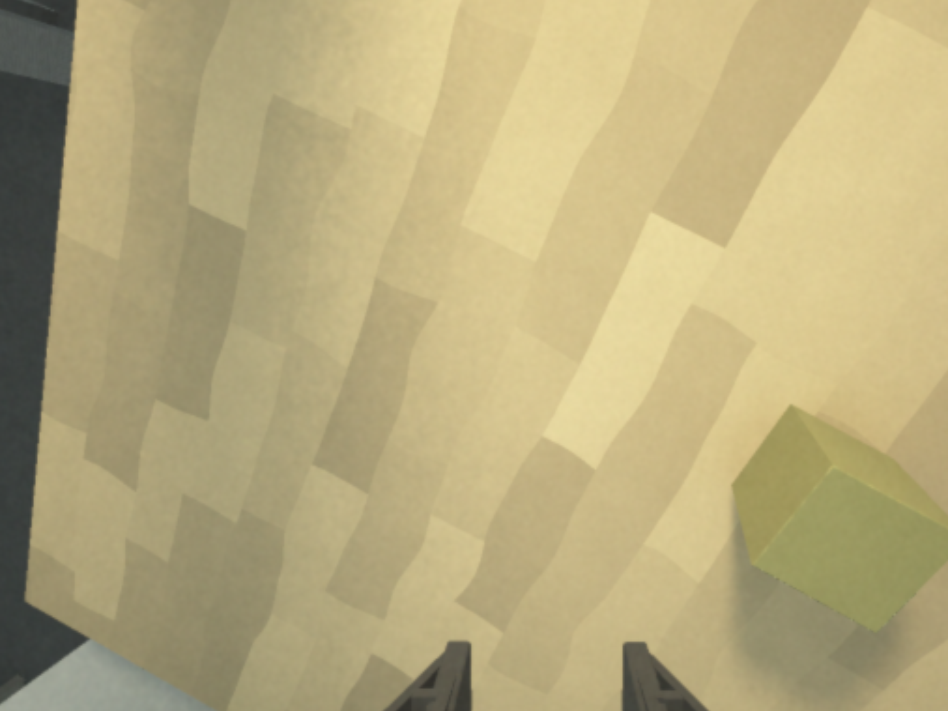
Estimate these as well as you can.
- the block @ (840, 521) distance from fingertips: 0.119 metres
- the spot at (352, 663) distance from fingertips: 0.273 metres
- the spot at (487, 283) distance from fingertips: 0.178 metres
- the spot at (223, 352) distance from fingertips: 0.266 metres
